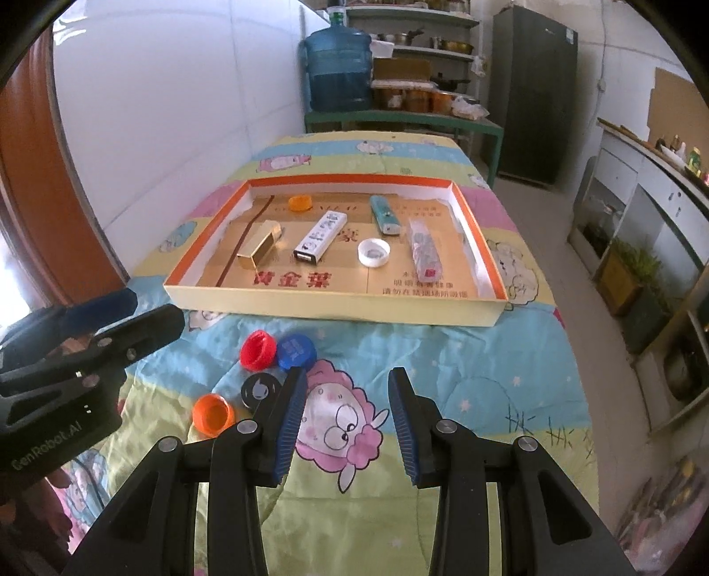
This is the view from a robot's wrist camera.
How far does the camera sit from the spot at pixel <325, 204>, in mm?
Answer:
Roughly 349 mm
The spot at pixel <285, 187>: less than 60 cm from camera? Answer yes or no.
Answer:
Yes
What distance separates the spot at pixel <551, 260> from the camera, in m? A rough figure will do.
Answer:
Roughly 1.07 m
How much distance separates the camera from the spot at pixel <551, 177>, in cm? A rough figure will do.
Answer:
Roughly 160 cm
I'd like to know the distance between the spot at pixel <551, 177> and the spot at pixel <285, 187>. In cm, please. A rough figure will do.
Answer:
Roughly 229 cm
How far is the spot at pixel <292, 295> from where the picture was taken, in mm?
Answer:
Roughly 200 mm
